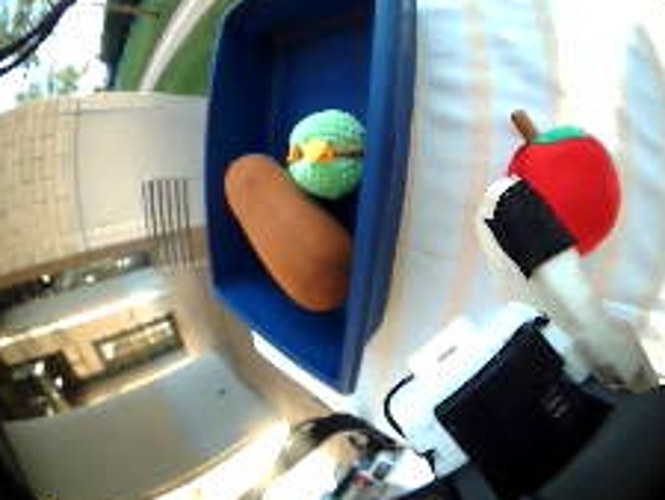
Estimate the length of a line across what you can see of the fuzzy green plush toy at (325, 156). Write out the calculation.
Physical size ≈ 7.8 cm
Edges: (325, 110), (325, 196)
Size in the image = 196 - 110 = 86 px
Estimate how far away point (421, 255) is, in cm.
21.0
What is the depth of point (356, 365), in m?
0.158
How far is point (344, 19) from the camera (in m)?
0.211
